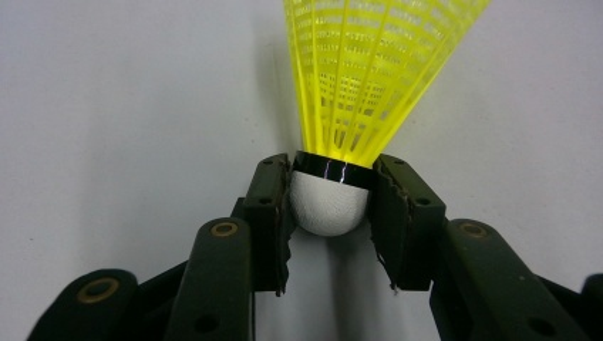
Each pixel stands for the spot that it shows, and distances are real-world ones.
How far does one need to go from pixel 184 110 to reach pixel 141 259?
0.058 metres

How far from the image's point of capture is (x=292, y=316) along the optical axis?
0.102m

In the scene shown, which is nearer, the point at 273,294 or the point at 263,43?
the point at 273,294

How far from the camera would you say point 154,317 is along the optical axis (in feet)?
0.198

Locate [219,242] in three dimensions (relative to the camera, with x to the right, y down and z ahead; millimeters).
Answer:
(-17, 15, 65)

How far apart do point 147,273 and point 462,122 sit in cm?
12.8

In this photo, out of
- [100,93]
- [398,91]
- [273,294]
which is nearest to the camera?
[398,91]

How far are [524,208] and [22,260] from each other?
0.179 metres

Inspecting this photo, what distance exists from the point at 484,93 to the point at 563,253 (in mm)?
64

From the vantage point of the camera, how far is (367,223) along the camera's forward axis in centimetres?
10.9

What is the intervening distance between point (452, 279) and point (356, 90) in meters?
0.047

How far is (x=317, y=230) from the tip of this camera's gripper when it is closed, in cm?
3.1

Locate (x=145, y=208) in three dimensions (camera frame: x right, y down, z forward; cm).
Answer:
(-5.7, 1.4, 11.2)

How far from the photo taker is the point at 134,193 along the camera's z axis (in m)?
0.114

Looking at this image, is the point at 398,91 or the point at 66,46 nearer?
the point at 398,91

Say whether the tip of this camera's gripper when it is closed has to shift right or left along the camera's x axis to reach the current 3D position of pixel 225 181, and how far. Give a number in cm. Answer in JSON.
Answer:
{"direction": "left", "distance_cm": 3.8}

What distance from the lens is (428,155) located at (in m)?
0.115

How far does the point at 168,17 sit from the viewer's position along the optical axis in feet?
0.436

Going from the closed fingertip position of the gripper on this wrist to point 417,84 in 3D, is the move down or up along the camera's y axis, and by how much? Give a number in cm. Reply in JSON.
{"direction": "up", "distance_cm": 2.8}

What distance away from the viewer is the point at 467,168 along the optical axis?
113 millimetres

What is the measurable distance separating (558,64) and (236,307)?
149mm

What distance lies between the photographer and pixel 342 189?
0.078 metres

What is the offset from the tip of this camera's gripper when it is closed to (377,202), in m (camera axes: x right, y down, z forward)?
(0.011, 0.001, -0.028)

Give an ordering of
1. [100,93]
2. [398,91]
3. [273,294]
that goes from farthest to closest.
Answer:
[100,93]
[273,294]
[398,91]

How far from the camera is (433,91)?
0.398 ft

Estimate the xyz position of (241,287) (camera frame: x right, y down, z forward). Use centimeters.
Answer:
(-1.0, 2.0, 5.3)
